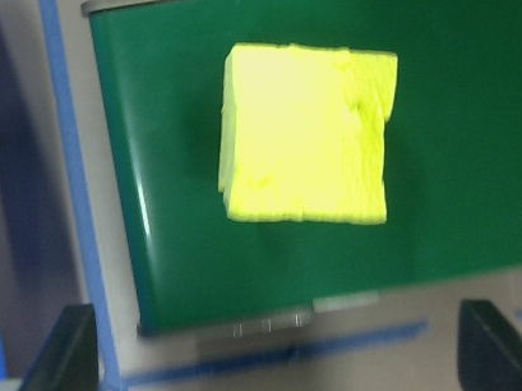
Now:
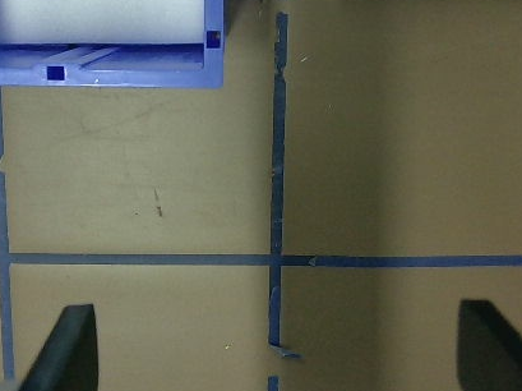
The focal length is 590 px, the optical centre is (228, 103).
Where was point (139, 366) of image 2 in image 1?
out of view
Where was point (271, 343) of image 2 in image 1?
out of view
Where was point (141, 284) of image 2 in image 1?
out of view
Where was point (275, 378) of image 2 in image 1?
out of view
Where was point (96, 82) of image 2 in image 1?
out of view
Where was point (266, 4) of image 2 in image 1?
out of view
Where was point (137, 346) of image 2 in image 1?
out of view
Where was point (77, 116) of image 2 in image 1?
out of view
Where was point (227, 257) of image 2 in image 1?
out of view
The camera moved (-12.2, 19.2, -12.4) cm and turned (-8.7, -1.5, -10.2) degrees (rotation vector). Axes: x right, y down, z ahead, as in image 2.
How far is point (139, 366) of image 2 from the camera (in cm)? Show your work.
In image 1: out of view, so can't triangulate
Depth ≈ 54.3 cm
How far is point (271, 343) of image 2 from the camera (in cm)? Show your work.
In image 1: out of view, so can't triangulate
Depth ≈ 53.7 cm
